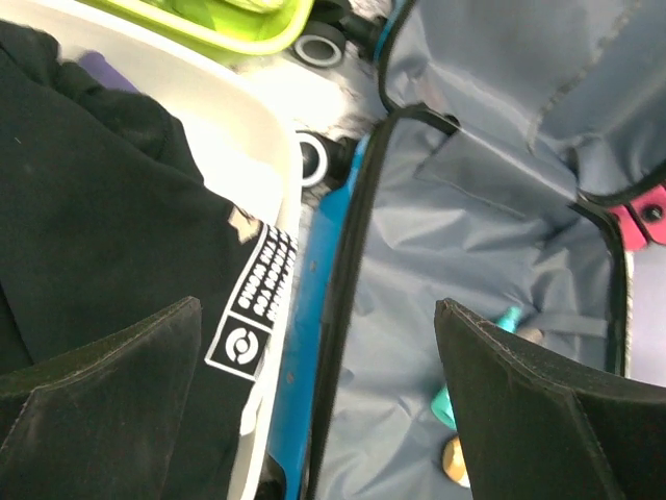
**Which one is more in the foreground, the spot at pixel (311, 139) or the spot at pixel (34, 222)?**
The spot at pixel (34, 222).

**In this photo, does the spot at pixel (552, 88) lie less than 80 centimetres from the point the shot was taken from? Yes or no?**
Yes.

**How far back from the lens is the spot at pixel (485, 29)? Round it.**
About 40 centimetres.

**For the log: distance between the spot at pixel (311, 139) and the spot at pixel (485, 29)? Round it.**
About 21 centimetres.

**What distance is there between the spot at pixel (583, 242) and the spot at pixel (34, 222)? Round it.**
About 59 centimetres.

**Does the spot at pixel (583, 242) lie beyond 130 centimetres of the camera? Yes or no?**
No.

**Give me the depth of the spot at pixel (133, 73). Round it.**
About 30 centimetres.

